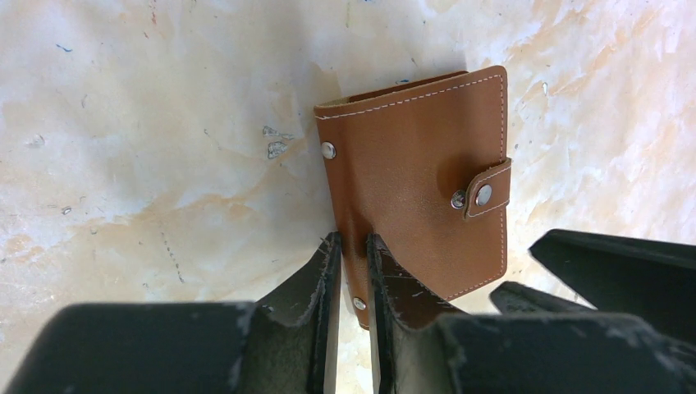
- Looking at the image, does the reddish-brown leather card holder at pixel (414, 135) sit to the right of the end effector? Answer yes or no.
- Yes.
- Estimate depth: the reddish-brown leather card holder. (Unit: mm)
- 138 mm.
